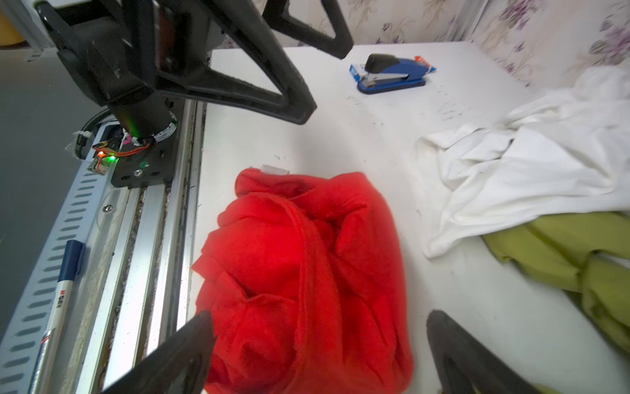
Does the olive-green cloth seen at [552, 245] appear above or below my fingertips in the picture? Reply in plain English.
The olive-green cloth seen at [552, 245] appears above the fingertips in the picture.
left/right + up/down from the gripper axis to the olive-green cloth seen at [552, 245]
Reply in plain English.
Move 0.235 m to the right and 0.053 m down.
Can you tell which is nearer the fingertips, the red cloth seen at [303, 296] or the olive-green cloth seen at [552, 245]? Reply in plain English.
Should be the red cloth.
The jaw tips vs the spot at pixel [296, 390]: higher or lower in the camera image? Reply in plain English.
The jaw tips are higher in the camera image.
